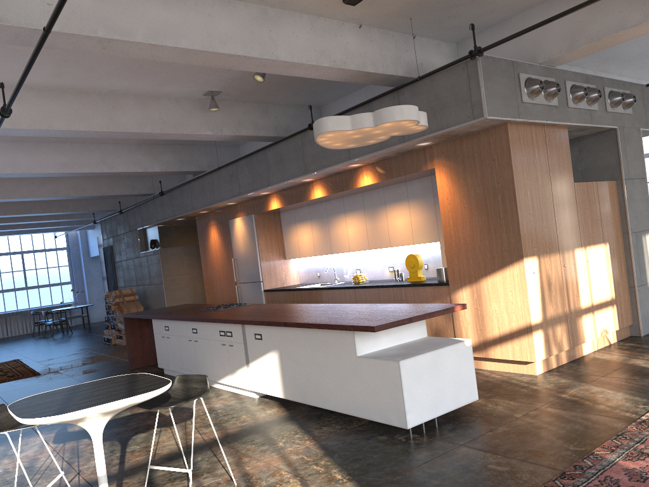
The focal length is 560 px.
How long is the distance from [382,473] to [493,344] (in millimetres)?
2821

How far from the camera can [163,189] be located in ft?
44.1

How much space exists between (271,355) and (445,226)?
8.31 ft

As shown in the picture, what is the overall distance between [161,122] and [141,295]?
756 cm

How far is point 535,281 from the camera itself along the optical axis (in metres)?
6.03

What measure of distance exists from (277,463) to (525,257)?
10.8 feet

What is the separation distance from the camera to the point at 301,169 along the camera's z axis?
809 cm

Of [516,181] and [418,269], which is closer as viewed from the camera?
[516,181]

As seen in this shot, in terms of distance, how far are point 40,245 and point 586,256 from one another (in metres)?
20.2

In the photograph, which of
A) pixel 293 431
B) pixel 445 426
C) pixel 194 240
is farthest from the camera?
pixel 194 240

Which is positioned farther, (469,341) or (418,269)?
(418,269)

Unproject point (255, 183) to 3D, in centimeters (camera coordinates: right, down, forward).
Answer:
(-152, -118, 914)

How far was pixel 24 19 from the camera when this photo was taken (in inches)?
158

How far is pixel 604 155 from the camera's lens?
7385 mm

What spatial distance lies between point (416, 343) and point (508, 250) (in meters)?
1.66

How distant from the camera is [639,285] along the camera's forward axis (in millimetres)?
7297

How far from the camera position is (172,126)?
7680 millimetres

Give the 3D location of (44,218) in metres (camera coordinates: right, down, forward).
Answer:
(-8.66, -1.06, 16.01)

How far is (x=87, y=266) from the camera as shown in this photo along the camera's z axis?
21.4 m

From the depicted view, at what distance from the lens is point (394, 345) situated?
17.0ft

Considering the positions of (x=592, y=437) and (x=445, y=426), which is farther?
(x=445, y=426)

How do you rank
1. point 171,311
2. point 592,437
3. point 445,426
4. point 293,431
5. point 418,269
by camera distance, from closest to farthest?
1. point 592,437
2. point 445,426
3. point 293,431
4. point 418,269
5. point 171,311

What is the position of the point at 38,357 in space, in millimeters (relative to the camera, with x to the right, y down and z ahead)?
(-7159, 2349, 12989)
